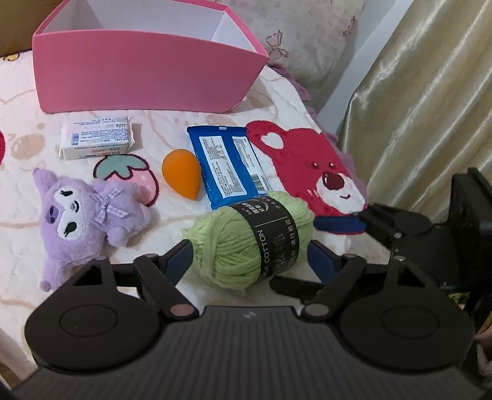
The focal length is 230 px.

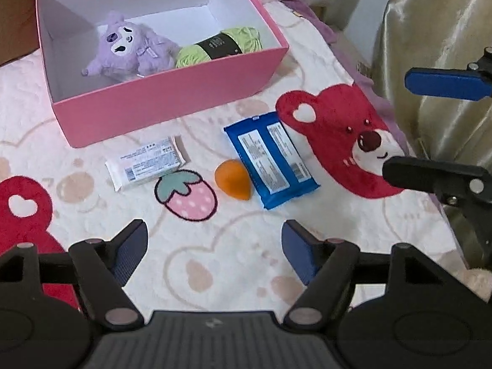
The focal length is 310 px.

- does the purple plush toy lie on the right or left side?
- left
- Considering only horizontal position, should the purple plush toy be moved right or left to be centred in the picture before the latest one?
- right
